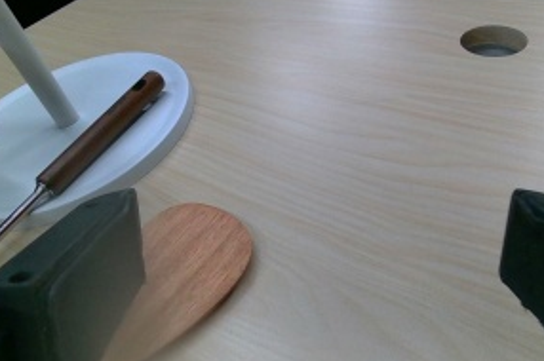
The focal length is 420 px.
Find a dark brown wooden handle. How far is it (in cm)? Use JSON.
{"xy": [71, 164], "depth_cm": 28.2}
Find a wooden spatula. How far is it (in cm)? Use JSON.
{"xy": [196, 240], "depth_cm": 23.5}
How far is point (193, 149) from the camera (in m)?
0.304
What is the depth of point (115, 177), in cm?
27.9
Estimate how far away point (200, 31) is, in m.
0.437
